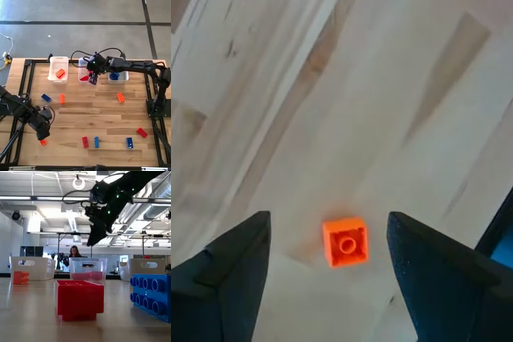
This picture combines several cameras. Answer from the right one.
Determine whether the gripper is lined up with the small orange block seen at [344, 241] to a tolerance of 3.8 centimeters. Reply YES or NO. NO.
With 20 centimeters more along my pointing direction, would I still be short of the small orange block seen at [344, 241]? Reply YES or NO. NO.
